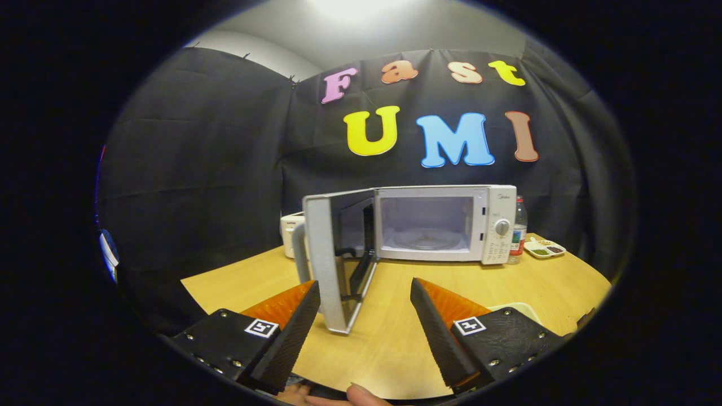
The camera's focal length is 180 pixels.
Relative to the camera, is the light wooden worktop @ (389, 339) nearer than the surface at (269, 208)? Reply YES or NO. YES
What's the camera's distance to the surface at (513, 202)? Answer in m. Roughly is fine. 0.35 m
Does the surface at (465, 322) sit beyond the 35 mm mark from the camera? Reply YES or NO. YES
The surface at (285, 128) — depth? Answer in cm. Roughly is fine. 105 cm
